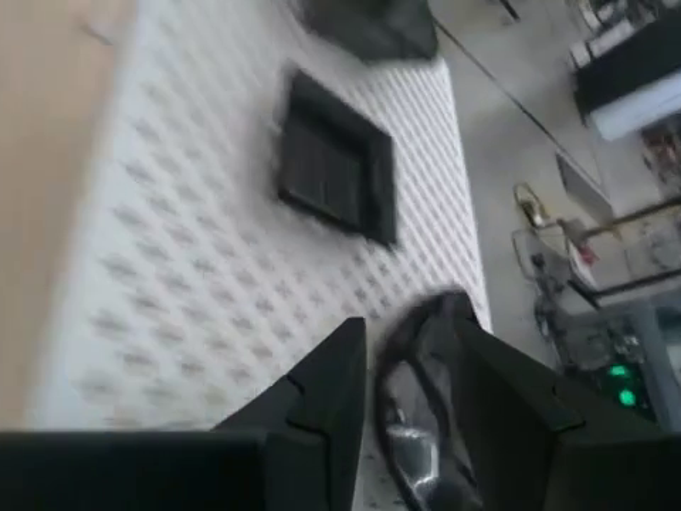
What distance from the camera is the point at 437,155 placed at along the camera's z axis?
0.288 meters

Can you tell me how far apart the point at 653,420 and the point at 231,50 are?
2651mm

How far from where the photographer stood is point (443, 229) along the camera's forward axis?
0.862 feet

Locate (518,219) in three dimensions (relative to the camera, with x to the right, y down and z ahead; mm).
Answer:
(1154, -233, 2907)

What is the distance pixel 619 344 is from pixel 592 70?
2.854 m

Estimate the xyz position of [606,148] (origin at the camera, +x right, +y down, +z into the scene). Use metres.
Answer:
(2.533, -1.019, 4.217)

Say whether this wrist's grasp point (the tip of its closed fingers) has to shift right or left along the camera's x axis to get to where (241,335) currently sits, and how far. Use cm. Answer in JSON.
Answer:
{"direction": "left", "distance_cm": 4.8}

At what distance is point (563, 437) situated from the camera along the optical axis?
5.5 centimetres

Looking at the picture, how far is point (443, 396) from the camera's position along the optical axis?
177 millimetres

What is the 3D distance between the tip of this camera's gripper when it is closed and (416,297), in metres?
0.114

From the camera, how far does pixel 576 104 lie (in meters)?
4.811

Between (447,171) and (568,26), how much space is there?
5665 mm

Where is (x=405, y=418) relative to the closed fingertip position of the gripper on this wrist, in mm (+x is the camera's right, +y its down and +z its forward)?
(7, 40, 58)

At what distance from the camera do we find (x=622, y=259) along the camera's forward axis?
338.2 cm

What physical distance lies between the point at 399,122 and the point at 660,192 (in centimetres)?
455.4

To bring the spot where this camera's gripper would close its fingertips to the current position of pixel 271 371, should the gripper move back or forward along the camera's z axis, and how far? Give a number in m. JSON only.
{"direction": "forward", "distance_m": 0.043}

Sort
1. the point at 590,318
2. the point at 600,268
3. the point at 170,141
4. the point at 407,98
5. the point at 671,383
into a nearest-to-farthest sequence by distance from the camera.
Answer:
the point at 170,141 < the point at 407,98 < the point at 671,383 < the point at 590,318 < the point at 600,268

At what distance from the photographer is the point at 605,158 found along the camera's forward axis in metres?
4.178

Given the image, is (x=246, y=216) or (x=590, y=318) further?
(x=590, y=318)

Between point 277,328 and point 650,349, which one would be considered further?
point 650,349

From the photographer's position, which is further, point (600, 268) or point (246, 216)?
point (600, 268)

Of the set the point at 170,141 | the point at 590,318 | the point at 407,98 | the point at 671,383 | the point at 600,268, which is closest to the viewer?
the point at 170,141

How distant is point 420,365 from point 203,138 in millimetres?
116

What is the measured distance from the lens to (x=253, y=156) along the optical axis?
17.9 centimetres

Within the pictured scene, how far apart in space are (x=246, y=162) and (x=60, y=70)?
0.188m

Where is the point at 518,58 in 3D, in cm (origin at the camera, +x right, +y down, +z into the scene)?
(163.0, -179.5, 410.4)

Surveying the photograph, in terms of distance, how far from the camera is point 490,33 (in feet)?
12.275
